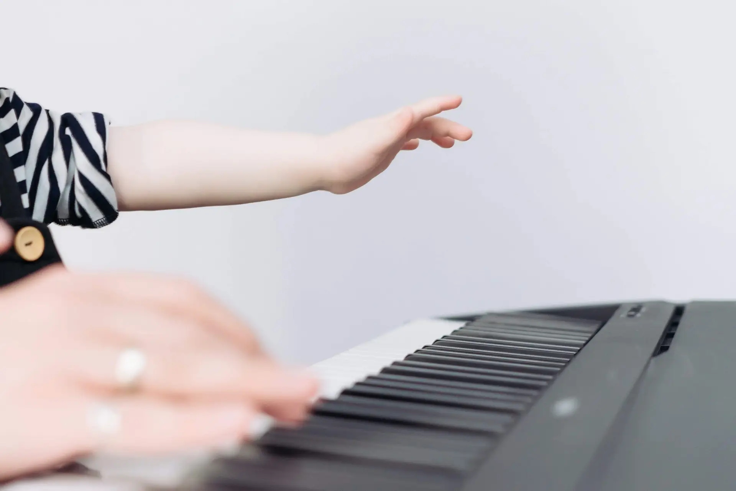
Depth of the spot at pixel 168,367 from the viewer?
=> 40.0 centimetres
Is the gap between the camera and the spot at pixel 166,364 smaller than 20 centimetres? (Y/N)
=> N
Is the separation between the black key near 374,450 and the camera under 21 centimetres? (Y/N)
=> N
I want to know how far the spot at pixel 13,370 is from the camera.
=> 40.1 centimetres
For this image, determine the depth of the spot at pixel 156,376.
=> 39.8 centimetres
Estimate the real-world distance between the black key near 374,450 and the spot at pixel 168,367.
=> 10.3 centimetres
Between the spot at pixel 166,364 and the spot at pixel 156,376, what's the distance?
=> 0.6 centimetres
